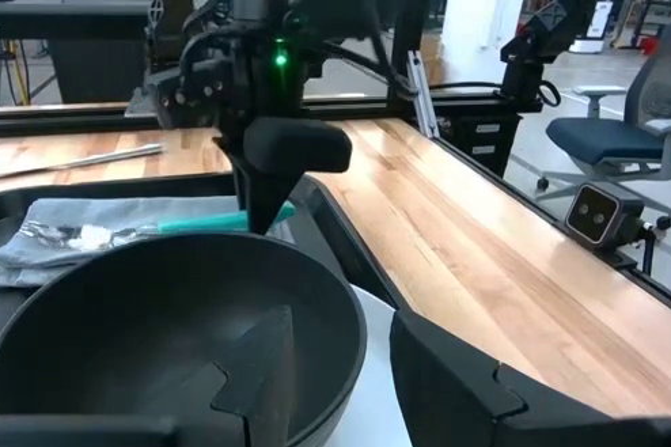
**Question:** Looking at the image, how far left or right of the fingertips is the grey cloth napkin at (x=31, y=264)?
**Answer:** 22.3 centimeters to the left.

**Question:** how far till the fingertips are even with the grey cloth napkin at (x=31, y=264)
**Answer:** 21.9 centimeters.

